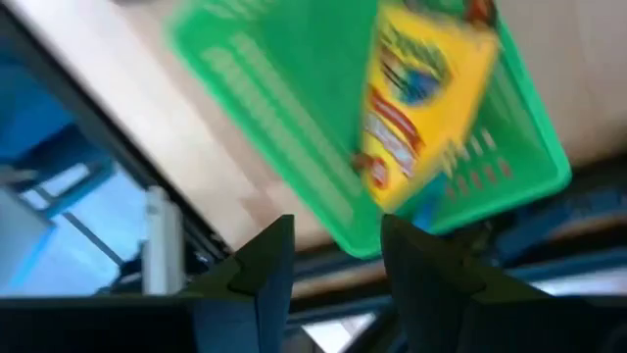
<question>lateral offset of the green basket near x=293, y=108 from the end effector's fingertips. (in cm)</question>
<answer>left by 2.2</answer>
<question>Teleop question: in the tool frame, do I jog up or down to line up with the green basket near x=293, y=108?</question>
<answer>up</answer>
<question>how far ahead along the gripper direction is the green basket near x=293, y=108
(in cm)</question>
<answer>8.9</answer>
